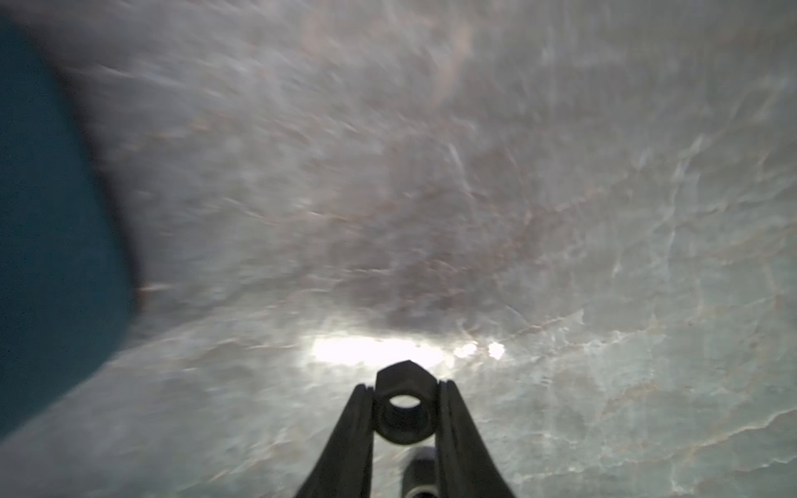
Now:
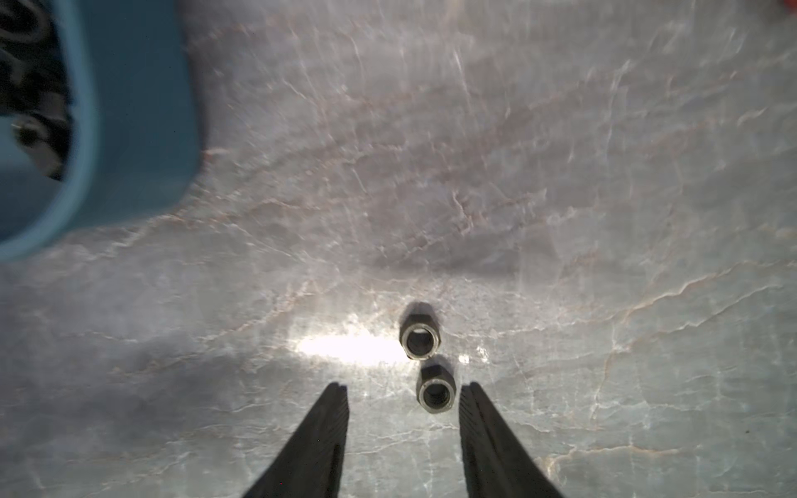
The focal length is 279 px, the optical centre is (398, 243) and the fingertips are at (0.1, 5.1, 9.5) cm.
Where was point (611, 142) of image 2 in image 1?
[673, 246]
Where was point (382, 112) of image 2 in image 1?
[358, 228]
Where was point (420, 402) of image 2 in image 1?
out of view
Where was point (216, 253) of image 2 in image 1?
[174, 400]
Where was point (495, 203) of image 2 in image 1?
[514, 330]
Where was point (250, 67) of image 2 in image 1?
[182, 184]
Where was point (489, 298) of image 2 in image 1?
[509, 438]
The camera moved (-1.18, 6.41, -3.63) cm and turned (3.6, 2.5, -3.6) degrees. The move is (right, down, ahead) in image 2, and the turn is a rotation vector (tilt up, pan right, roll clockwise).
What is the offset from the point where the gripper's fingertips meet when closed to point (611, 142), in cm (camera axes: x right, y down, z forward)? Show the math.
In image 1: (673, 246)
Lens distortion: small
Corrected for the turn = (673, 246) rotated by (-3.6, -2.5, 3.6) degrees = (650, 279)
Parallax in y = 279 − 142 = 137 px
Pixels from centre = 279 − 243 = 36 px
Depth = (focal length × move down − pixels from centre × move ahead) / parallax = (279 × 6.41 − 36 × (-3.63)) / 137 = (1788.39 − (-130.68)) / 137 = 1919.07 / 137 = 14.0 cm
Right of the camera ≈ 10.7 cm
Down from the camera ≈ -4.7 cm
From the fingertips = (right, down, depth) − fingertips = (10.7, -4.7, 14.0) − (0.1, 5.1, 9.5) = (10.6, -9.8, 4.5) cm
Between the fingers? no
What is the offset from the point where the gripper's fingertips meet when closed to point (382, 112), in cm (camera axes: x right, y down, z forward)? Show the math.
In image 1: (358, 228)
Lens distortion: small
Corrected for the turn = (358, 228) rotated by (-3.6, -2.5, 3.6) degrees = (346, 243)
Parallax in y = 243 − 112 = 131 px
Pixels from centre = 243 − 243 = 0 px
Depth = (focal length × move down − pixels from centre × move ahead) / parallax = (279 × 6.41 − 0 × (-3.63)) / 131 = (1788.39 − 0) / 131 = 1788.39 / 131 = 13.7 cm
Right of the camera ≈ -0.8 cm
Down from the camera ≈ -6.0 cm
From the fingertips = (right, down, depth) − fingertips = (-0.8, -6.0, 13.7) − (0.1, 5.1, 9.5) = (-0.9, -11.1, 4.2) cm
Between the fingers? no
